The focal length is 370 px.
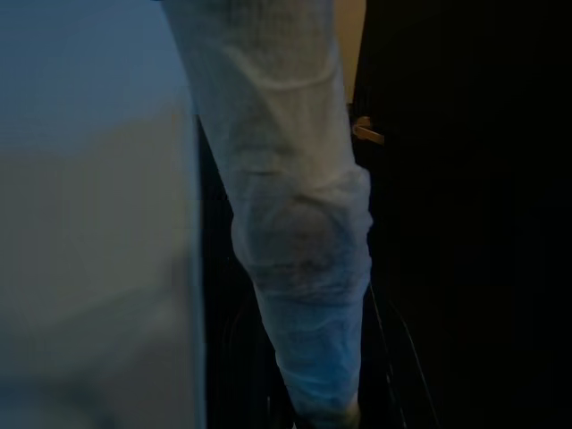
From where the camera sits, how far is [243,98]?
114 millimetres

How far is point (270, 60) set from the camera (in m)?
0.111

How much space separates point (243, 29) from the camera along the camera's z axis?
0.352 ft

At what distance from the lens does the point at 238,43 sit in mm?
109

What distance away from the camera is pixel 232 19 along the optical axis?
10.6 centimetres
